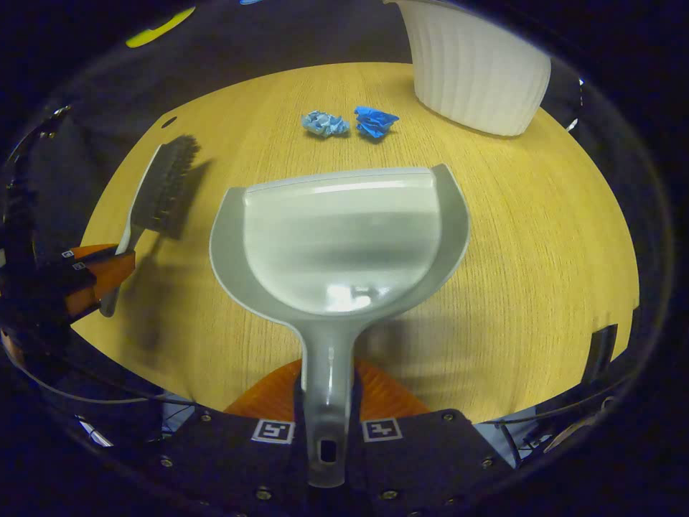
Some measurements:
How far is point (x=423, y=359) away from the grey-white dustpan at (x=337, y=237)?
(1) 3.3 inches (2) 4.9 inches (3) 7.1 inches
2
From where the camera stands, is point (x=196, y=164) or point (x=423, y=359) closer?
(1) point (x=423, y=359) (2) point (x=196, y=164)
1
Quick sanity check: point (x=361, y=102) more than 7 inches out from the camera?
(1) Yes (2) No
1
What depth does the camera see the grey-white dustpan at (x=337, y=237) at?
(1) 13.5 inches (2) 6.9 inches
2
